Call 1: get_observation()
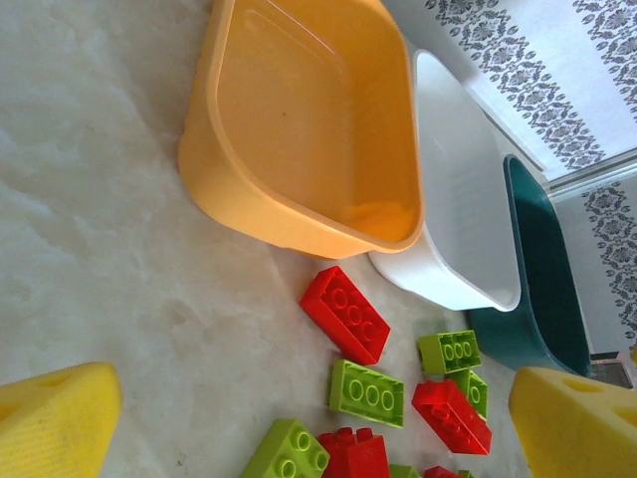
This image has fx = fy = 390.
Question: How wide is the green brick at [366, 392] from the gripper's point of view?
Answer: roughly 3.1 centimeters

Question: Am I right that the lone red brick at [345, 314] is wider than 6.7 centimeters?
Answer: no

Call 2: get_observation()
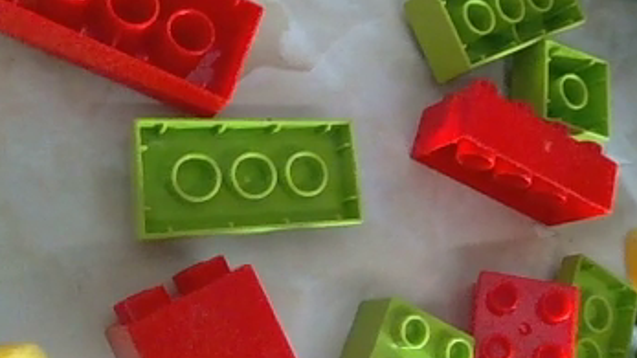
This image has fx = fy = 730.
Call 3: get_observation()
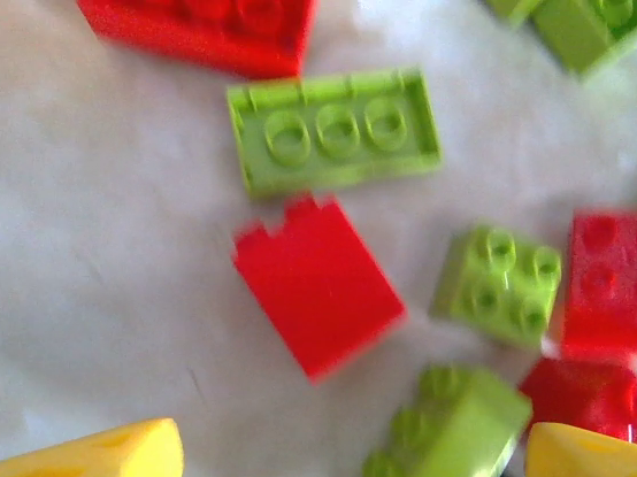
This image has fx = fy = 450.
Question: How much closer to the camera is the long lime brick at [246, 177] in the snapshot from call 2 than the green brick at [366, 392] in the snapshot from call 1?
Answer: 5.5 centimeters

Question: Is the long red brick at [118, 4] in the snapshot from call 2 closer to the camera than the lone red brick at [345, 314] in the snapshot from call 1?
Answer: yes

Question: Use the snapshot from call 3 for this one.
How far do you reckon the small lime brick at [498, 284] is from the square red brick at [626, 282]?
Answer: roughly 4.1 centimeters

